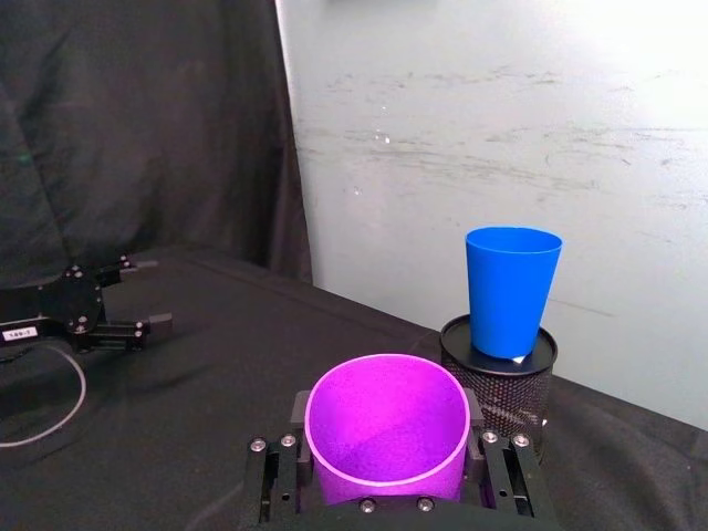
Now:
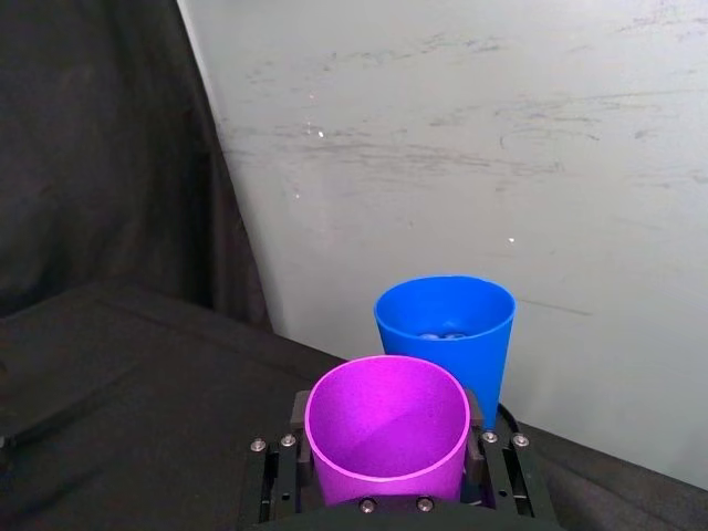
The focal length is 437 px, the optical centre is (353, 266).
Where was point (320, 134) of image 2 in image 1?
[386, 140]
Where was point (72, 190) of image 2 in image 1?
[172, 164]
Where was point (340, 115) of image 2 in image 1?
[407, 126]
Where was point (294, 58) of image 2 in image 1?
[374, 74]
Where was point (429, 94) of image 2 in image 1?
[489, 115]
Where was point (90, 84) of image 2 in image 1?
[200, 78]
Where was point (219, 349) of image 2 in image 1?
[293, 301]
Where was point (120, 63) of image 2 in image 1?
[225, 63]
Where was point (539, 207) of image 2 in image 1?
[573, 217]
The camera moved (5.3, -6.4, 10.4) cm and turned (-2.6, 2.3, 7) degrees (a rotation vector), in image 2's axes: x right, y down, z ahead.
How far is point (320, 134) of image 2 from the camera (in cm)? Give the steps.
Same point in image 1: (386, 140)
Lens distortion: small
Corrected for the turn = (386, 140) rotated by (2.6, -2.3, -7) degrees = (352, 116)
Disparity in x = 352 - 320 = 32 px
Pixels from centre = 352 - 353 = -1 px
Depth = (focal length · move right - pixels from centre · move ahead) / disparity = (437 · 5.3 - (-1) · 10.4) / 32 = (2316.1 - (-10.4)) / 32 = 2326.5 / 32 = 72.7 cm
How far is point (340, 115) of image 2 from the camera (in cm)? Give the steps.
Same point in image 1: (407, 126)
Lens distortion: small
Corrected for the turn = (407, 126) rotated by (2.6, -2.3, -7) degrees = (371, 100)
Disparity in x = 371 - 340 = 31 px
Pixels from centre = 371 - 353 = 18 px
Depth = (focal length · move right - pixels from centre · move ahead) / disparity = (437 · 5.3 - 18 · 10.4) / 31 = (2316.1 - 187.2) / 31 = 2128.9 / 31 = 68.7 cm
